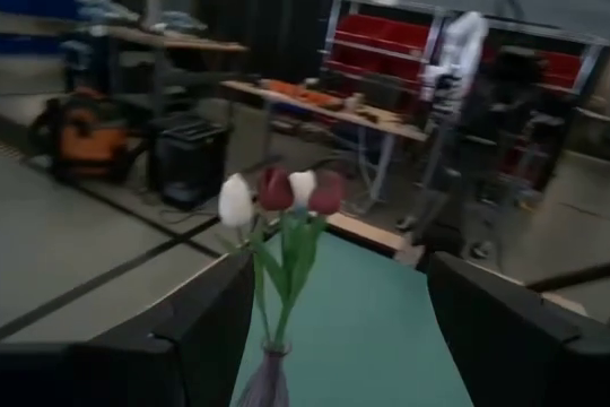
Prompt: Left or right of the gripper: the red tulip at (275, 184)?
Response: Left, no doubt.

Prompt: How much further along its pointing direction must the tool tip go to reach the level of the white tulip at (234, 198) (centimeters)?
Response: Looks like 22 centimeters.

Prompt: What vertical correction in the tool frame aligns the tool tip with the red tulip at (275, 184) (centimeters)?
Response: Move 5 centimeters down.

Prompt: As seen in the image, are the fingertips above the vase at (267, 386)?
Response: Yes.

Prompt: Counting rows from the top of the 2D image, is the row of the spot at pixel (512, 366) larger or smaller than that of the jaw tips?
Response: The row number is larger for the spot at pixel (512, 366).

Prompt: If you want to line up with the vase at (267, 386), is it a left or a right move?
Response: Going by the photo, left.

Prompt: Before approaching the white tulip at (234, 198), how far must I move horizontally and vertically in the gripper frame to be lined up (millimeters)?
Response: Shift 81 millimeters left and 52 millimeters down.

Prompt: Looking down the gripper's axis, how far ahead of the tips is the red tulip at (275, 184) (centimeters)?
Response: 25 centimeters along the approach axis.

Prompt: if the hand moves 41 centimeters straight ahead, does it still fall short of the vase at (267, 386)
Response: no

